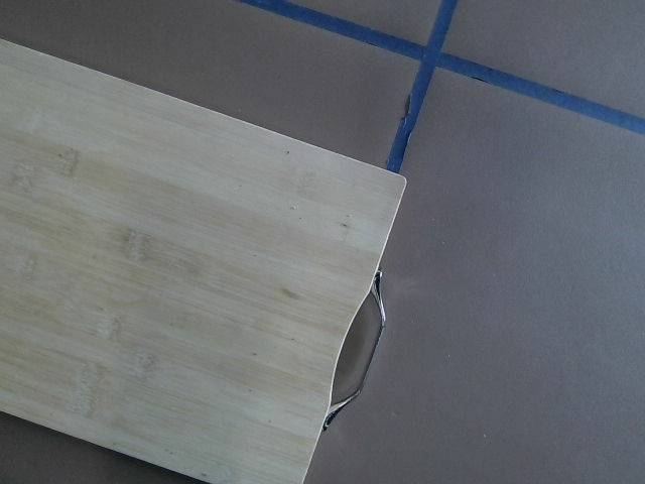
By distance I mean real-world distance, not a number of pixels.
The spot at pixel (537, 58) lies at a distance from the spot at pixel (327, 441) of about 30.4 centimetres.
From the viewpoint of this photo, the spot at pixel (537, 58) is 32.1 centimetres away.
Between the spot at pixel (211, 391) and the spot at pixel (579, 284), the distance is 26.7 centimetres.
